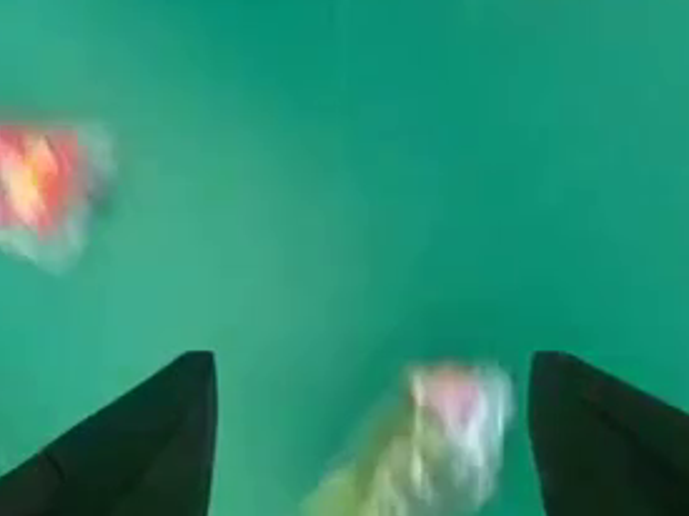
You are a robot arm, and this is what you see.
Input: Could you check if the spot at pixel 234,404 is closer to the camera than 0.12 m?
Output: no
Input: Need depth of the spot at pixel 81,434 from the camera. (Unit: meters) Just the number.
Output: 0.08
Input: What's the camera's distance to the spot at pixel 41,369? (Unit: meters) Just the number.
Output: 0.20
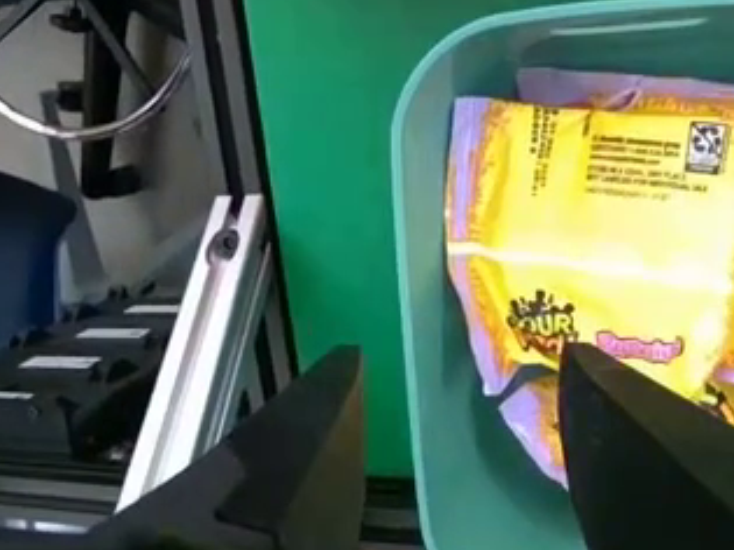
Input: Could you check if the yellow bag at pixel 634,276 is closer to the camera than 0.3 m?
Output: yes
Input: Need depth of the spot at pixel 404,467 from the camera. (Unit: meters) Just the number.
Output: 0.27
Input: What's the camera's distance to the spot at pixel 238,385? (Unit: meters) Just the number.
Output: 0.24
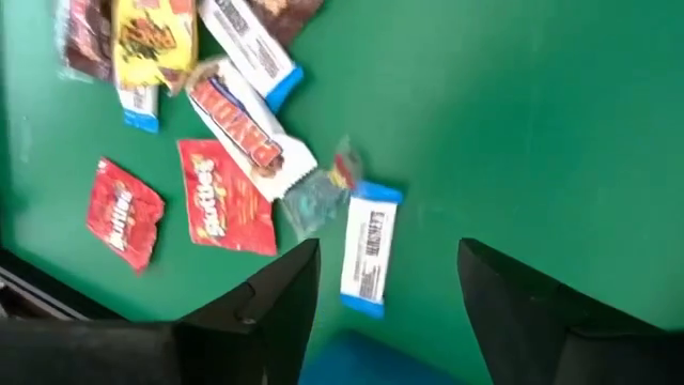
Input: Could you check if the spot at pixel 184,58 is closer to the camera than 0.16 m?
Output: no
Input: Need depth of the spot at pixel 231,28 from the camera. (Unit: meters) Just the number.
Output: 0.21
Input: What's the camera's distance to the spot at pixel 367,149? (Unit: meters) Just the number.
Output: 0.22
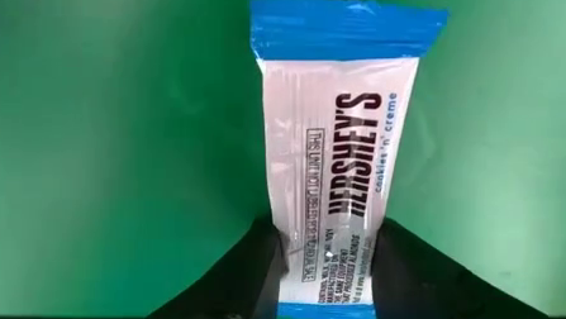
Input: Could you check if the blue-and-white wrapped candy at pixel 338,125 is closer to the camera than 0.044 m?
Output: no
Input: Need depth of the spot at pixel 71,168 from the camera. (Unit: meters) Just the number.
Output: 0.09
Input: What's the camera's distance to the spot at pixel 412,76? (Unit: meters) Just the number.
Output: 0.08
